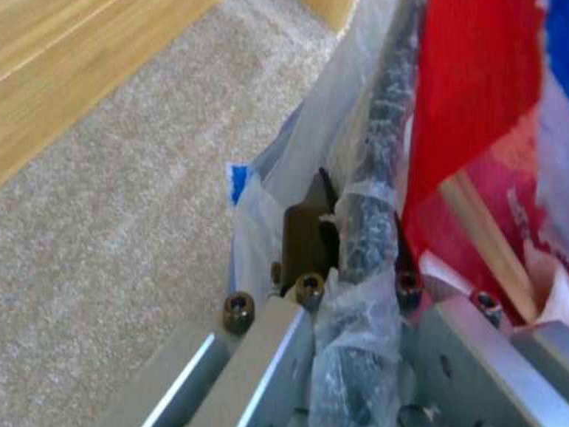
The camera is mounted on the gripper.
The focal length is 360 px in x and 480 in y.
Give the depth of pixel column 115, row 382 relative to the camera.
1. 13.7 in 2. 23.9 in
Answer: 1
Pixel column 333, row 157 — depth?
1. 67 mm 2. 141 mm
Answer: 2
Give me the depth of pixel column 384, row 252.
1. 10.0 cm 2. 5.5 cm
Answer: 1
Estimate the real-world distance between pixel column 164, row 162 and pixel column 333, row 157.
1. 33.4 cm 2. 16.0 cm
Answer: 1
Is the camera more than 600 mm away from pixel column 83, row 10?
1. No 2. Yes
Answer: 1
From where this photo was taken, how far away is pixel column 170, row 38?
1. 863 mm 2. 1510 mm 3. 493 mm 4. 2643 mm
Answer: 3
